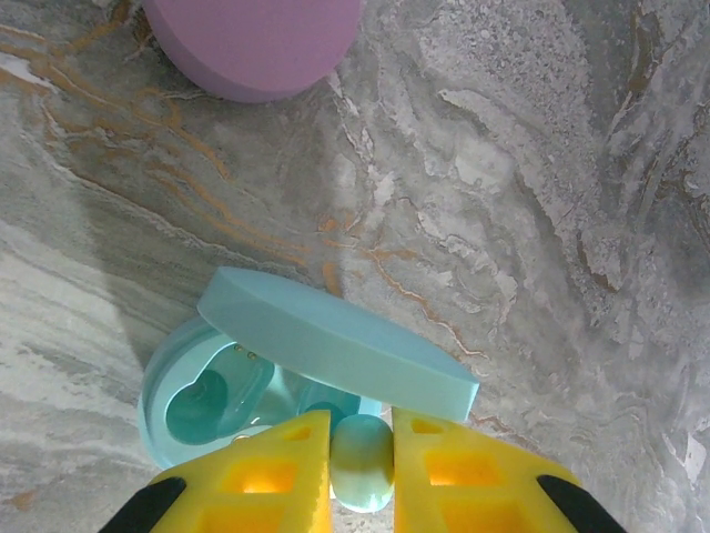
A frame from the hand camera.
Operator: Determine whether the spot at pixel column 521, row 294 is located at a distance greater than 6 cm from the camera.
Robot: Yep
